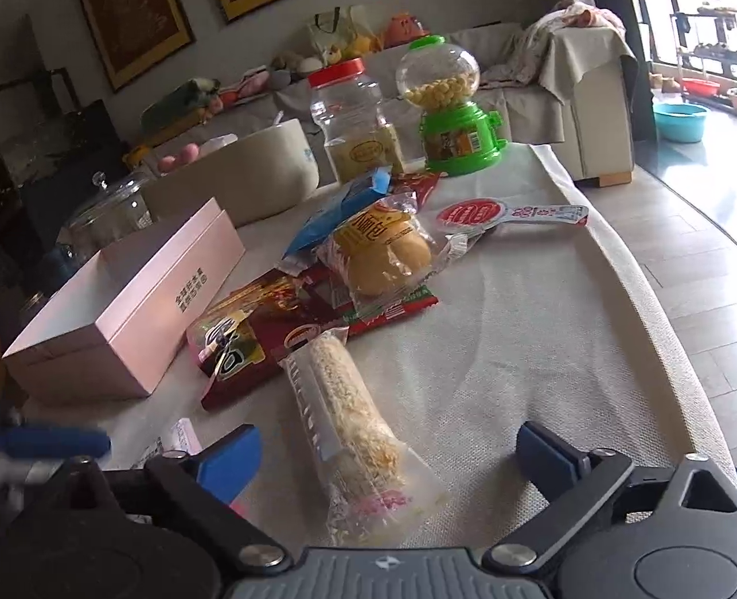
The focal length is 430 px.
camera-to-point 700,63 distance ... 91.8 inches
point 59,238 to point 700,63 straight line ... 183.5 inches
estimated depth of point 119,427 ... 10.0 inches
